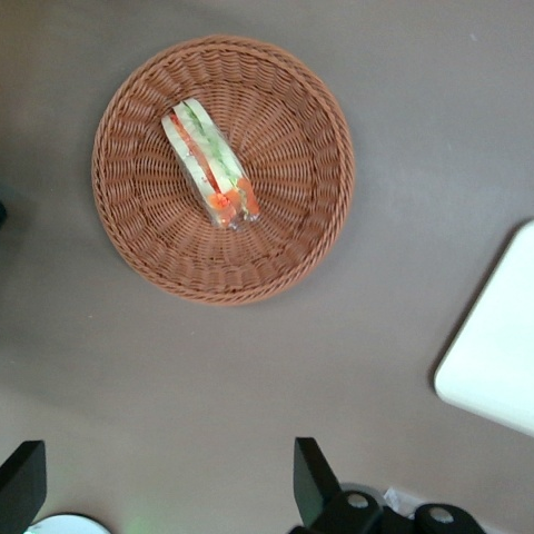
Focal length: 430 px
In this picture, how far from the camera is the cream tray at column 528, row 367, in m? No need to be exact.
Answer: 0.58
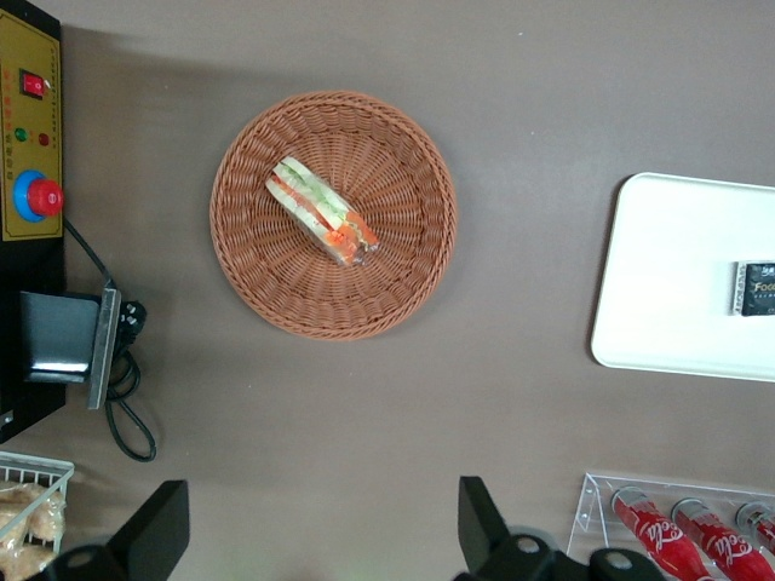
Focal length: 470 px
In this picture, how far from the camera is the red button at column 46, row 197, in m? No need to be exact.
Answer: 0.53
